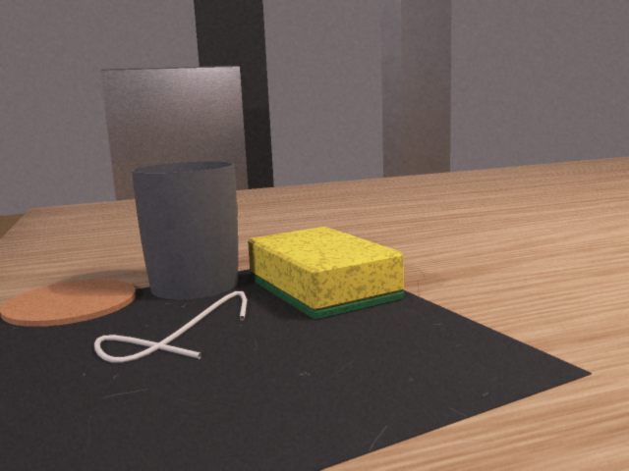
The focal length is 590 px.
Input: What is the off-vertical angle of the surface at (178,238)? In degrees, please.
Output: 2°
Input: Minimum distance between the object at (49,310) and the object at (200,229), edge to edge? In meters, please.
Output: 0.011 meters
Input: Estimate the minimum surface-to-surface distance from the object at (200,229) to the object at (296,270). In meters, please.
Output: 0.007 meters
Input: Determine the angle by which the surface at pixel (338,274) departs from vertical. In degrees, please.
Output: 0°
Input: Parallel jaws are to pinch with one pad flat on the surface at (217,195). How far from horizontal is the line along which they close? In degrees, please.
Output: 1°
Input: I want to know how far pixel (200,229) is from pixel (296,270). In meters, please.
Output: 0.079 meters
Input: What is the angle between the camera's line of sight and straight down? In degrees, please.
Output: 77°
